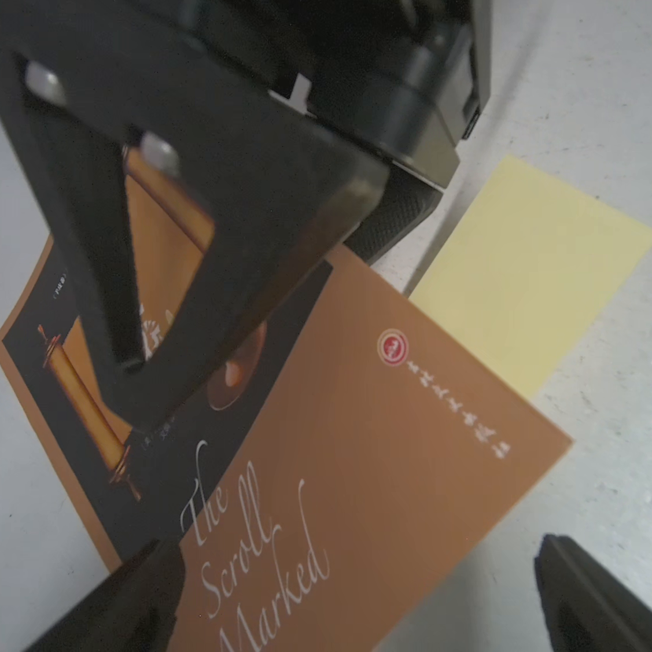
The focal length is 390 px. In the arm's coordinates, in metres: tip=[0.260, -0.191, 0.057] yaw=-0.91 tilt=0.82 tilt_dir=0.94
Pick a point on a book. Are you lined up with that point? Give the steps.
Book: pixel (342, 439)
Where the gripper would land if lowered vertically: (354, 511)
Gap right in the image ≈ 0.004 m
Gap up in the image ≈ 0.022 m
Image right, in the arm's axes = (cos(yaw), sin(yaw)) = (cos(-0.91), sin(-0.91)) = (0.614, -0.790)
Image up, in the arm's axes = (-sin(yaw), cos(yaw)) = (0.790, 0.614)
Move = gap right * image right + gap up * image up = 0.004 * (0.614, -0.790) + 0.022 * (0.790, 0.614) = (0.020, 0.010) m
New position = tip + move = (0.260, -0.191) + (0.020, 0.010) = (0.280, -0.181) m
Distance to move = sqrt(0.020^2 + 0.010^2) = 0.022 m
Lined up (within 0.02 m)? 0.022 >= 0.02, so no
